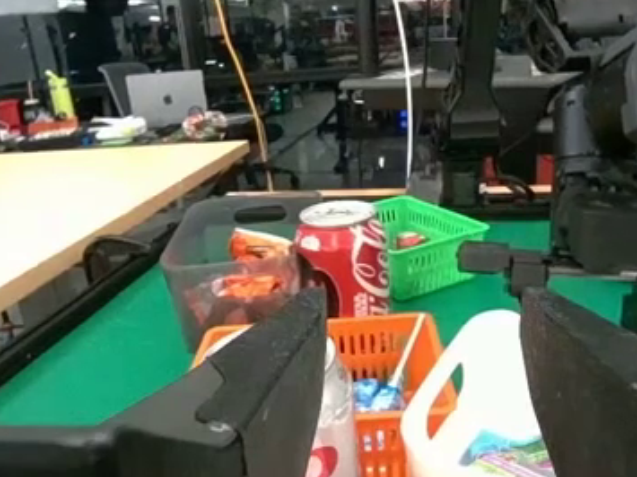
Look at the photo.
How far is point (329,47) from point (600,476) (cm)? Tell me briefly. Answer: approx 359.1 centimetres
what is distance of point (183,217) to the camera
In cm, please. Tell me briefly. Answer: Somewhere near 56.3 centimetres.
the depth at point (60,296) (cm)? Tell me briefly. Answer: Estimated at 68.6 centimetres.
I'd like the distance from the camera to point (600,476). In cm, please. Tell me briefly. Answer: About 7.4 centimetres.
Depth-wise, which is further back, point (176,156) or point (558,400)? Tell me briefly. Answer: Looks like point (176,156).
